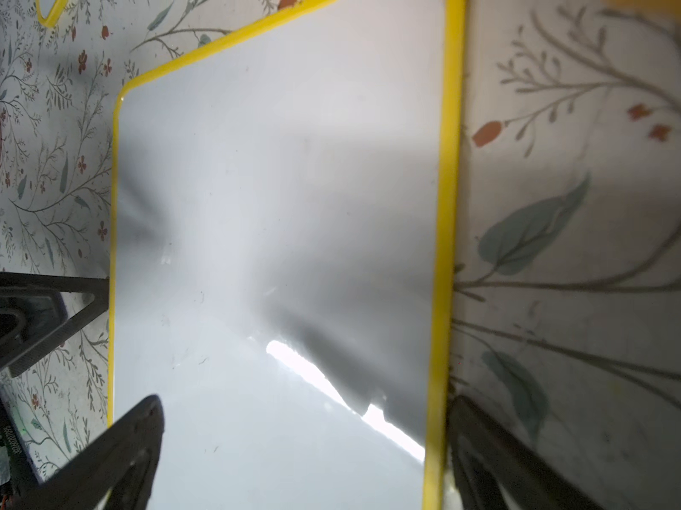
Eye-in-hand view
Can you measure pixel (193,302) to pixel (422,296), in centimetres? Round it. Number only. 12
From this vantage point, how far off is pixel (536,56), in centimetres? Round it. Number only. 9
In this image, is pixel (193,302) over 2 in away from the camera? yes
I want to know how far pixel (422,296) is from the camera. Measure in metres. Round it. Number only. 0.11
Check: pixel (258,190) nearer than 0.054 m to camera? no
